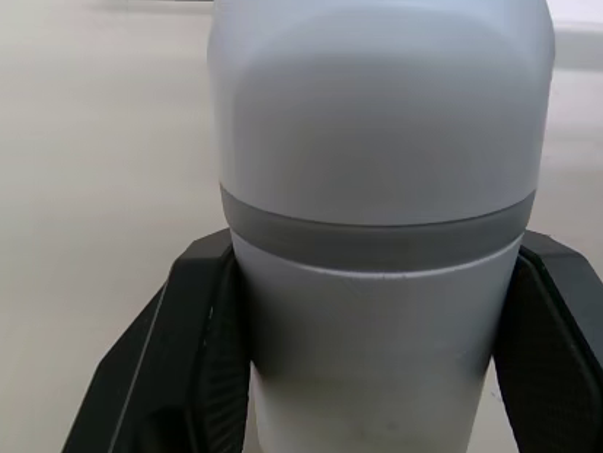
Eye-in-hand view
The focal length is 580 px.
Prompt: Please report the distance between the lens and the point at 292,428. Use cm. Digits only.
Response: 8.9

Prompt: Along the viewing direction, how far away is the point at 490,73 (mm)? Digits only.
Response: 61

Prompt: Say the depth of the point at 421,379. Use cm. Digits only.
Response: 7.8

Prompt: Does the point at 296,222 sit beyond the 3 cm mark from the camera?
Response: yes

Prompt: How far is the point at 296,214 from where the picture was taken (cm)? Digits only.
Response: 6.6

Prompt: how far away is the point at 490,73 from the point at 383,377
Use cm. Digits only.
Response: 4.1

